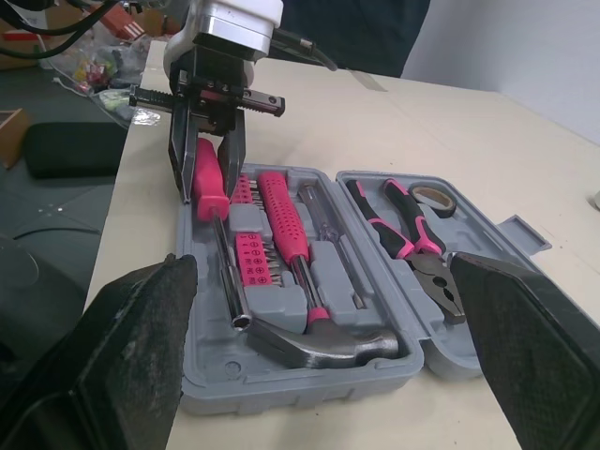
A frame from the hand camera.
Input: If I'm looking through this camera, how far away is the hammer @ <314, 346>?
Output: It's 17.5 centimeters away.
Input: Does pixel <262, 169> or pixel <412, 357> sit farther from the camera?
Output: Pixel <262, 169>, it's more distant.
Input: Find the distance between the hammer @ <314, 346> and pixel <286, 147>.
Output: Around 26.1 centimeters.
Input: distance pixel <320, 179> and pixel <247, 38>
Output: I'd say 13.2 centimeters.
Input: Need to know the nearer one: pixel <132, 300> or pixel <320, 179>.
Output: Pixel <132, 300> is closer to the camera.
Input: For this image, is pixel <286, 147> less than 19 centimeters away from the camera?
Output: no
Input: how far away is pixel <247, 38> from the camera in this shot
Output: 20.5 centimeters.
